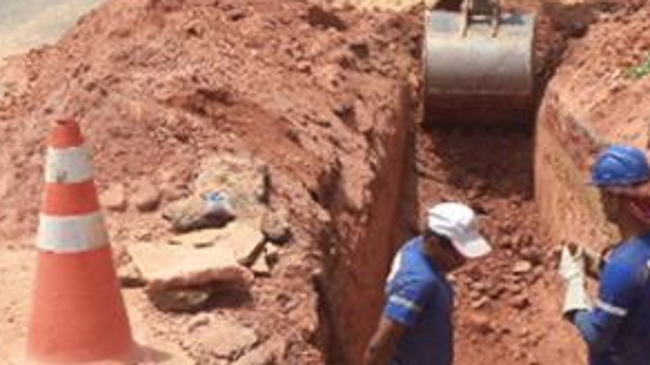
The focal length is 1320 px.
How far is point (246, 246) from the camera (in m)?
5.986
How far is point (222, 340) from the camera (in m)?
5.199
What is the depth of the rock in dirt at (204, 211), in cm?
610.5
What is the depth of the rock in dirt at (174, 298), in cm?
539.5
